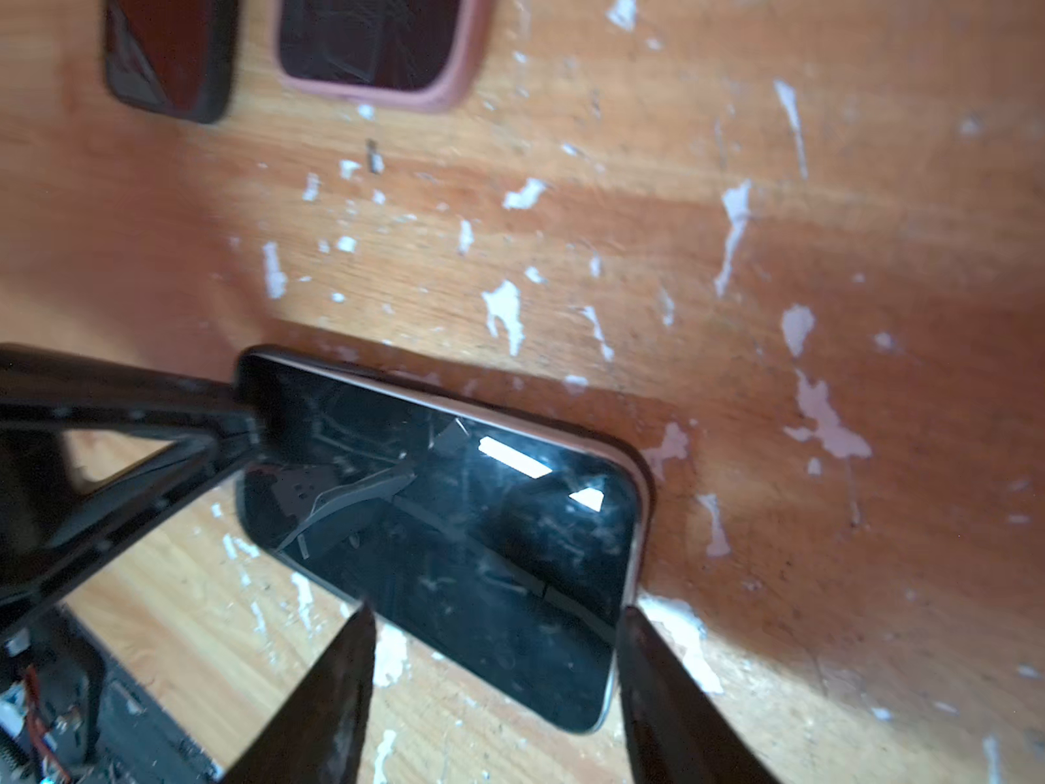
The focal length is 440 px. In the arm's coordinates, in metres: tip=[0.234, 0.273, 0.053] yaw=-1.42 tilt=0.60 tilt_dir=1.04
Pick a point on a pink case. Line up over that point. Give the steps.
Pink case: at (382, 51)
Where the gripper would land: (540, 567)
Offset right in the picture ≈ -0.048 m
Offset up in the picture ≈ 0.133 m
Picture right, in the arm's axes = (cos(yaw), sin(yaw)) = (cos(-1.42), sin(-1.42)) = (0.150, -0.989)
Picture up, in the arm's axes = (-sin(yaw), cos(yaw)) = (0.989, 0.150)
Move = offset right × picture right + offset up × picture up = -0.048 × (0.150, -0.989) + 0.133 × (0.989, 0.150) = (0.124, 0.067) m
New position = tip + move = (0.234, 0.273) + (0.124, 0.067) = (0.358, 0.340) m
Length of the move = √(0.124² + 0.067²) = 0.141 m
Already lined up (within 0.02 m)? 0.141 ≥ 0.02, so no
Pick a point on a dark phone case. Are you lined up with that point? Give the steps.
Dark phone case: at (168, 61)
Where the gripper would land: (540, 567)
Offset right in the picture ≈ -0.149 m
Offset up in the picture ≈ 0.153 m
Picture right, in the arm's axes = (cos(yaw), sin(yaw)) = (cos(-1.42), sin(-1.42)) = (0.150, -0.989)
Picture up, in the arm's axes = (-sin(yaw), cos(yaw)) = (0.989, 0.150)
Move = offset right × picture right + offset up × picture up = -0.149 × (0.150, -0.989) + 0.153 × (0.989, 0.150) = (0.129, 0.170) m
New position = tip + move = (0.234, 0.273) + (0.129, 0.170) = (0.363, 0.443) m
Length of the move = √(0.129² + 0.170²) = 0.213 m
Lined up (within 0.02 m)? 0.213 ≥ 0.02, so no
